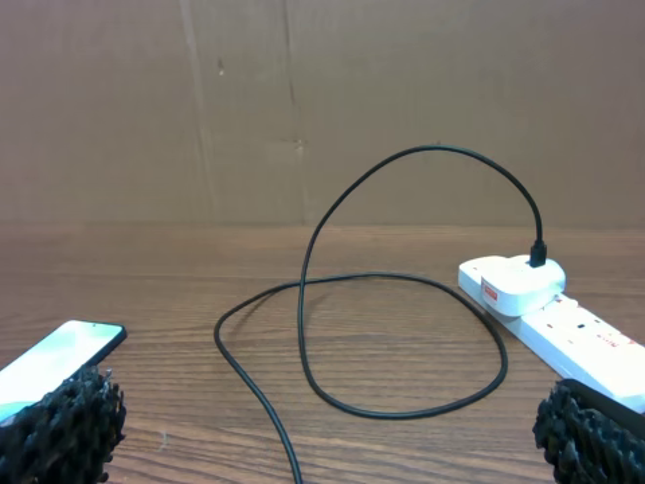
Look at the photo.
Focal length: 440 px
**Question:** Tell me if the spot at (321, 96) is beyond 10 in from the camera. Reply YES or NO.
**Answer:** YES

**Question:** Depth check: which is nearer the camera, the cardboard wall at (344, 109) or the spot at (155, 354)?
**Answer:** The spot at (155, 354)

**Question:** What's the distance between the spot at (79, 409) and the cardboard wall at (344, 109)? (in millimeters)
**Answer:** 547 mm

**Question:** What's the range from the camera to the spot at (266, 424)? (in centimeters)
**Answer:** 32.5 cm

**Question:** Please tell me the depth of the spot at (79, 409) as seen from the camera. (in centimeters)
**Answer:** 8.2 cm

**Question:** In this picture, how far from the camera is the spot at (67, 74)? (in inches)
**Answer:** 25.4 in

